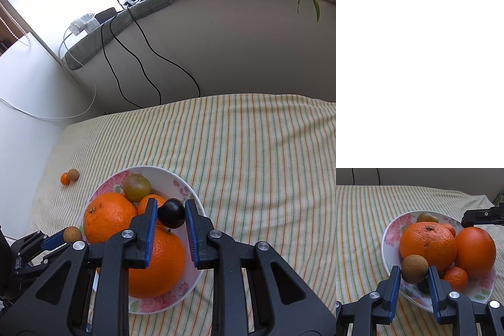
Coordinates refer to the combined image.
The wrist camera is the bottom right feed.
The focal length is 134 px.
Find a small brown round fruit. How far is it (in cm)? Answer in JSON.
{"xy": [414, 268], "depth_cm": 11.2}
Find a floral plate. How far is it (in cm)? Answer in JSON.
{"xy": [393, 236], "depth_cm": 18.1}
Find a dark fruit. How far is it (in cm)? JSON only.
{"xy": [423, 286], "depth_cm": 14.0}
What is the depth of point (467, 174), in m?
0.56
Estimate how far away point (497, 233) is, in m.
0.33
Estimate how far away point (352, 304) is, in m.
0.07
